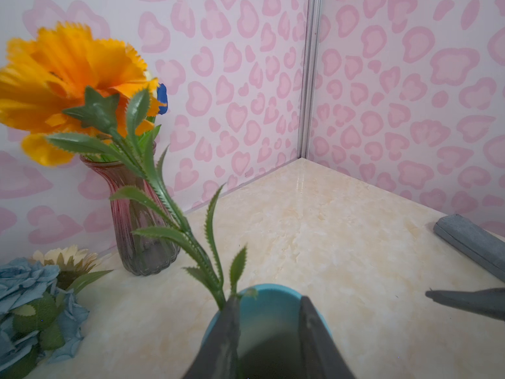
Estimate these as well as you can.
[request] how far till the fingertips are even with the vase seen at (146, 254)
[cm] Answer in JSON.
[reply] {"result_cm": 23.6}
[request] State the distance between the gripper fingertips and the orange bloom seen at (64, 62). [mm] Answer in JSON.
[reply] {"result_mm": 132}
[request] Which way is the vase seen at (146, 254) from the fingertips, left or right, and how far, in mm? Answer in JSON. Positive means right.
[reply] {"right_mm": -211}
